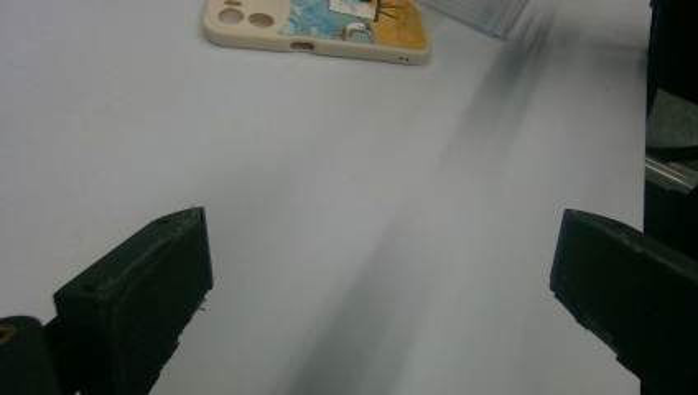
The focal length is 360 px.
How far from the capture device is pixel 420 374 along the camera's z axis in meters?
0.157

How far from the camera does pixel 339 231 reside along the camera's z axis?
0.188 meters

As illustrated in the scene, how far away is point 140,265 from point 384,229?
0.141 meters

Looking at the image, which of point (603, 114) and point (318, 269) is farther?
point (603, 114)

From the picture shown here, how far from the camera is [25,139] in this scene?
18.6 centimetres

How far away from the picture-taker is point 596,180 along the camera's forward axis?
24.2cm

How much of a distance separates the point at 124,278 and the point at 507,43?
34.6 centimetres

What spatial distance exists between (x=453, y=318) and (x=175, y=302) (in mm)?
137

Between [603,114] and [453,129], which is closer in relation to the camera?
[453,129]

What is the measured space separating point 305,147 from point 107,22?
6.69 inches

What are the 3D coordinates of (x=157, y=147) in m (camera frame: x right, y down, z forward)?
(-0.106, -0.028, 0.197)

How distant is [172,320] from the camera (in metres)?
0.072

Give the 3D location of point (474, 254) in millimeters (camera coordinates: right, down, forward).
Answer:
(68, 31, 194)

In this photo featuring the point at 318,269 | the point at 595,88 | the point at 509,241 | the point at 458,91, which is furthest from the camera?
the point at 595,88

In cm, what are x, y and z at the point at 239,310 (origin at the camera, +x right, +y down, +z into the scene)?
(-4.9, 5.0, 15.9)

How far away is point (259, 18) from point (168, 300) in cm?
24.6

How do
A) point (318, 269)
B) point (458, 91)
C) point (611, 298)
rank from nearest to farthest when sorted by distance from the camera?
1. point (611, 298)
2. point (318, 269)
3. point (458, 91)

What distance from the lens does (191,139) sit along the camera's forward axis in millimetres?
204

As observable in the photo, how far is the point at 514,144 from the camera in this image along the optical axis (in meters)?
0.247

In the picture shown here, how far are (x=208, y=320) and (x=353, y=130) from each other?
0.448 feet

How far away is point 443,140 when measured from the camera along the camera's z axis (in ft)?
0.777

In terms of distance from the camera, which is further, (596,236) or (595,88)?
(595,88)

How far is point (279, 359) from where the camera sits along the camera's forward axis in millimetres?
151
